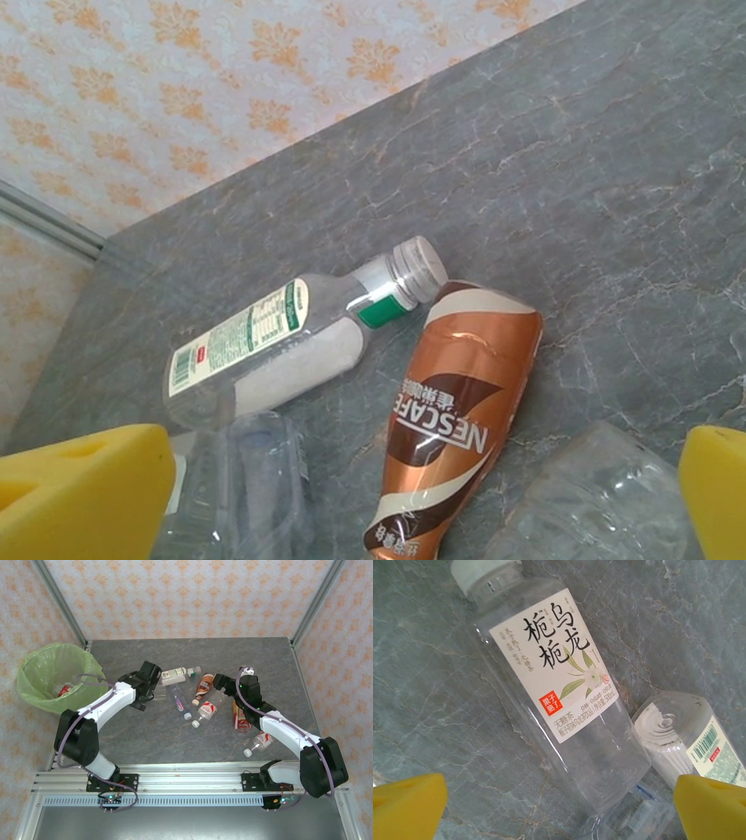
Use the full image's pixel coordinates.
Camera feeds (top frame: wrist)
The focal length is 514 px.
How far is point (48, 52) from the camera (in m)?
0.517
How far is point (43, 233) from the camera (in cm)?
73.7
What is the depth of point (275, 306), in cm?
32.9
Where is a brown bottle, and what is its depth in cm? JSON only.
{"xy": [452, 431], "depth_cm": 23.2}
